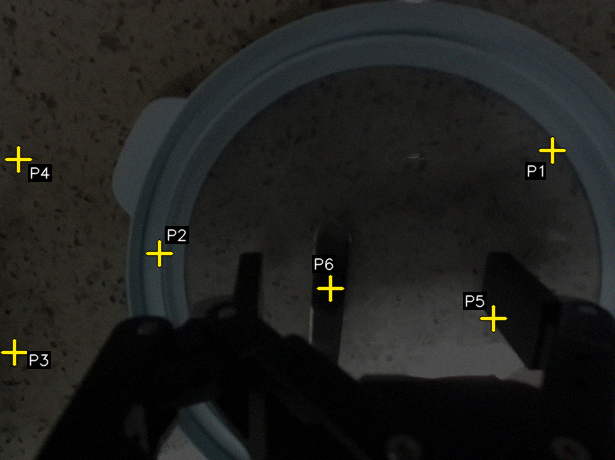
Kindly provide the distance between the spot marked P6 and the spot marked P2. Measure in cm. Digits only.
6.6
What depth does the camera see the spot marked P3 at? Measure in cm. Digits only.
18.9
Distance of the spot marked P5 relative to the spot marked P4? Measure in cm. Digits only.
18.8
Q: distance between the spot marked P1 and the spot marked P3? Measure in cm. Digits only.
22.3
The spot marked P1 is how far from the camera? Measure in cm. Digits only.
17.1
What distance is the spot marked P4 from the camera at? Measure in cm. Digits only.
18.3
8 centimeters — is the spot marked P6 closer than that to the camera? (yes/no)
No.
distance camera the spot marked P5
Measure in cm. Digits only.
16.1
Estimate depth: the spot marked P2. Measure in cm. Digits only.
17.5
